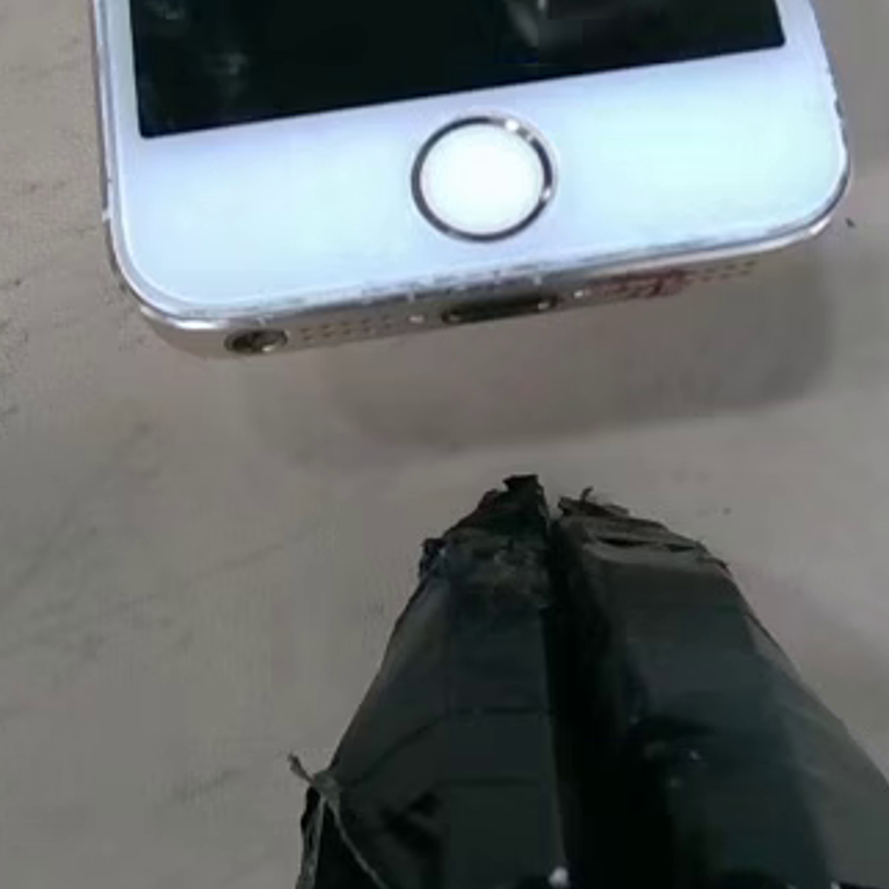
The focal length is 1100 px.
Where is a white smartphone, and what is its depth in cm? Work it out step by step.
Position in the image: (454, 59)
Edge pixels: (101, 80), (817, 35)
Span in the image = √((817 − 101)² + (80 − 35)²) = 717 px
Actual span ≈ 5.9 cm
Depth = focal length × actual span / span in the image = 1100 × 5.9 / 717 = 9.1 cm
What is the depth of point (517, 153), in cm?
8.7
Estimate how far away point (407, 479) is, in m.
0.104
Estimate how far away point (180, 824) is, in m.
0.100
